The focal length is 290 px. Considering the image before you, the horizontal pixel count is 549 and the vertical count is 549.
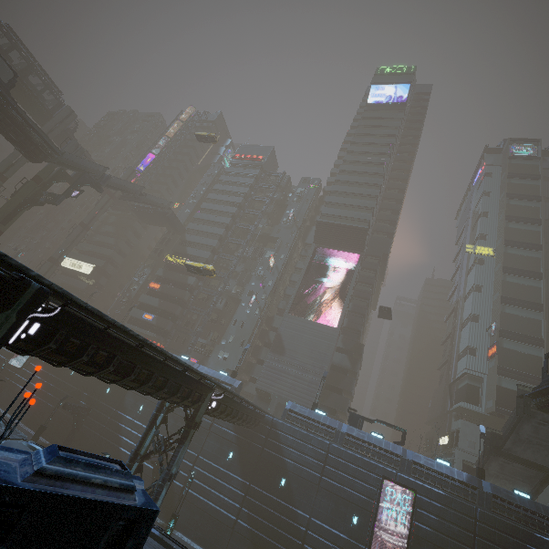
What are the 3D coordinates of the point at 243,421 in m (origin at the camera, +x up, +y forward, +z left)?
(-13.02, 25.69, 2.78)

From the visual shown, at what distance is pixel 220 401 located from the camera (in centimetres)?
2129

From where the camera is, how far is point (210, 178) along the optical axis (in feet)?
237

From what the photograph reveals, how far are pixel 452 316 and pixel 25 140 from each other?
7802 cm

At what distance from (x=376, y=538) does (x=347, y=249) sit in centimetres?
3887

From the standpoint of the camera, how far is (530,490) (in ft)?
94.5

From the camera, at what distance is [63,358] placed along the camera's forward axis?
9.72 metres

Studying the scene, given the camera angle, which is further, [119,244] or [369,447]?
[119,244]

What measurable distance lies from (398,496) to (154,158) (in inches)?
3326

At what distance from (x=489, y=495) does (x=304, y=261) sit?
4109cm

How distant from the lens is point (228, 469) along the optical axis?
28406mm

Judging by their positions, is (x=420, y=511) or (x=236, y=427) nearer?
(x=420, y=511)

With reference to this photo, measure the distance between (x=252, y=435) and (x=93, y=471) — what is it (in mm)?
28147

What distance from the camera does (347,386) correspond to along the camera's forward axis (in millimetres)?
43009

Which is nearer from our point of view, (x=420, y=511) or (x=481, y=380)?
(x=420, y=511)

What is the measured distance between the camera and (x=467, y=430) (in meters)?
41.5

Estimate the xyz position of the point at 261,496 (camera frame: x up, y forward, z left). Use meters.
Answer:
(-20.29, 26.49, 1.21)

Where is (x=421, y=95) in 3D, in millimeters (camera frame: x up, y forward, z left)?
(47226, 77311, -38792)

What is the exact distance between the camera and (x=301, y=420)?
29771 mm

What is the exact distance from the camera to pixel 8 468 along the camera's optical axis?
4.08m

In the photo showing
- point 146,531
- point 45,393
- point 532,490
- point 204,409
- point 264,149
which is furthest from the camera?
point 264,149

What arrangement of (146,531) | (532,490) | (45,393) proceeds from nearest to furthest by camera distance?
(146,531)
(532,490)
(45,393)

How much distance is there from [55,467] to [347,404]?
4298 centimetres
